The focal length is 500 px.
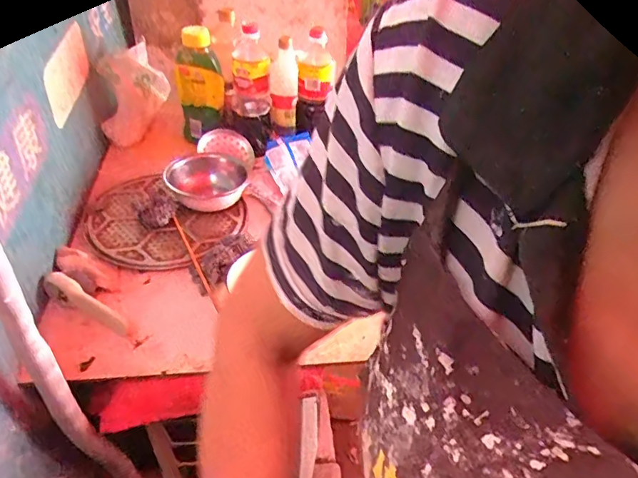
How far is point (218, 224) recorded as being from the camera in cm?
89.2

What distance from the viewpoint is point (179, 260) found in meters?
0.83

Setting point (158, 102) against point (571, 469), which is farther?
point (158, 102)

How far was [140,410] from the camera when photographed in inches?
26.81

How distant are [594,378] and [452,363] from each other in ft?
0.18

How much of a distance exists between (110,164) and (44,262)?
1.108ft

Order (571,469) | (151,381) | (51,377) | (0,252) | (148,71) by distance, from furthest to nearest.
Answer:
(148,71)
(151,381)
(51,377)
(0,252)
(571,469)

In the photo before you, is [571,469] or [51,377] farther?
[51,377]

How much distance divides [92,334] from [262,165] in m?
0.48

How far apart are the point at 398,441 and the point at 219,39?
0.86 metres

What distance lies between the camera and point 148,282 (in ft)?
2.62

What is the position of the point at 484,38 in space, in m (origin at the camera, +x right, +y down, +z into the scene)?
(0.067, -0.082, 0.201)

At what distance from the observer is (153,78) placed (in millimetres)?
1091

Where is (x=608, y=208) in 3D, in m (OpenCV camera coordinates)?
(0.102, -0.011, 0.175)

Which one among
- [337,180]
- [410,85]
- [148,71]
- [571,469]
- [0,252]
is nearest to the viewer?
[571,469]

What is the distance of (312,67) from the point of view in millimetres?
912

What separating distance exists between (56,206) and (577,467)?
35.26 inches

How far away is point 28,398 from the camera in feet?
2.16

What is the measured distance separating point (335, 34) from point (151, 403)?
0.90 meters

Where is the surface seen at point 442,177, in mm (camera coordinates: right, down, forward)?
(56, -28, 225)

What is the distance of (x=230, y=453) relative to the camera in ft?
1.13

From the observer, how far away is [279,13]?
1.08 metres

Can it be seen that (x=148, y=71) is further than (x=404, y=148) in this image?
Yes
